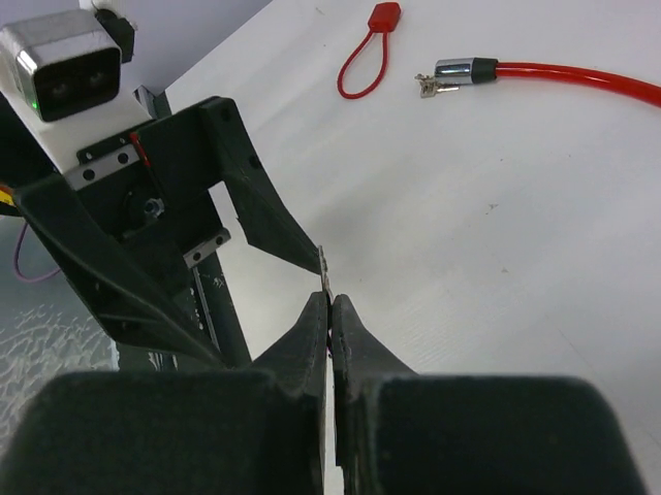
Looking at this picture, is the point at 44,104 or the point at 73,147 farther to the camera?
the point at 73,147

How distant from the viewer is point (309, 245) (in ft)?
0.800

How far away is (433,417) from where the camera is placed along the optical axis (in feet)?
0.105

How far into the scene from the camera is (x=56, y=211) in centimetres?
18.2

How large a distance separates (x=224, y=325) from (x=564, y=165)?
14.13 inches

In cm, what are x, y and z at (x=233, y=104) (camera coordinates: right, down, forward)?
(-6.0, -8.8, 24.0)

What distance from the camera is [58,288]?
23.12 inches

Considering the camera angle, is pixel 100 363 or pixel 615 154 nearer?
pixel 615 154

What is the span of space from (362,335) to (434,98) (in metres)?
0.392

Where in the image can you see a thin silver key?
(325, 276)

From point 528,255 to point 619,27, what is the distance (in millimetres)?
242

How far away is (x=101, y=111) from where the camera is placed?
217 millimetres

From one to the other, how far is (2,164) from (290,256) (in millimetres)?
173

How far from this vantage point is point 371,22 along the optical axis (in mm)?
507

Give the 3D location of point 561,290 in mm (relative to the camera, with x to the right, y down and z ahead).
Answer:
(169, 28, 298)

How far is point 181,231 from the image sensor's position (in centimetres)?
25.9

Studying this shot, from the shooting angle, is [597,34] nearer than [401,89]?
Yes

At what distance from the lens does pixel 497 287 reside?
1.048ft
